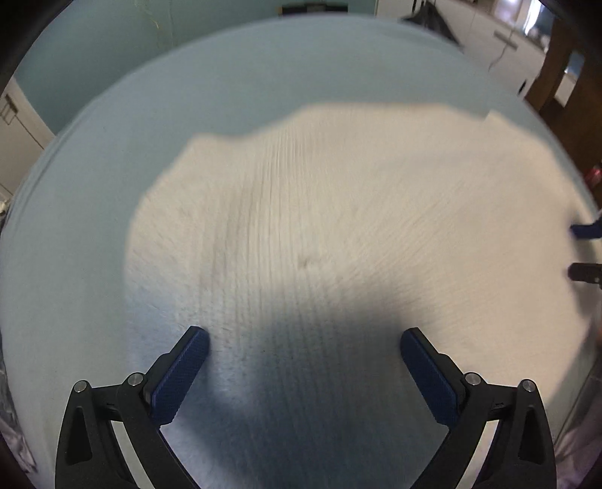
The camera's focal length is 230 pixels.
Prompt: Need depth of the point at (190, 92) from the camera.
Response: Estimated at 24.9 centimetres.

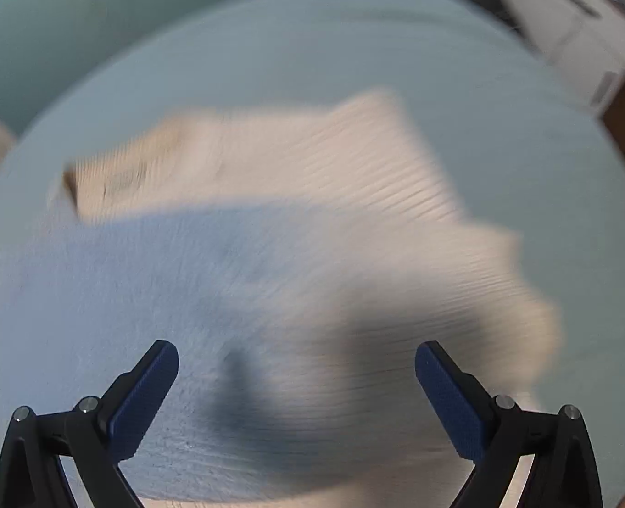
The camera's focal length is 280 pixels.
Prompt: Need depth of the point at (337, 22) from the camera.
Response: Estimated at 13.8 centimetres.

